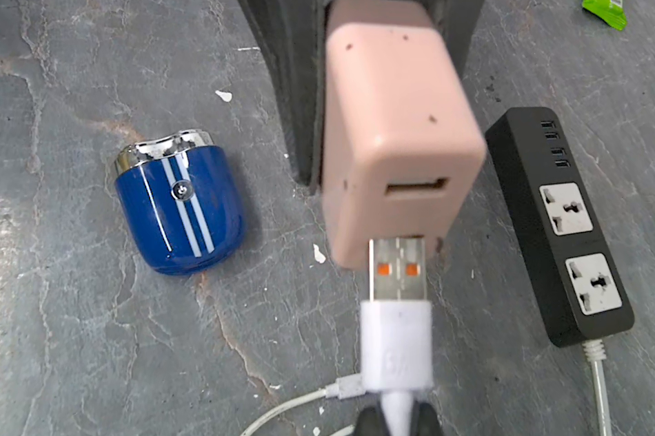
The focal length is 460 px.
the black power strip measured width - 5.7 centimetres
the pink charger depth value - 7.9 centimetres
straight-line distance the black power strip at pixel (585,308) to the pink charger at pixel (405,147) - 26.2 centimetres
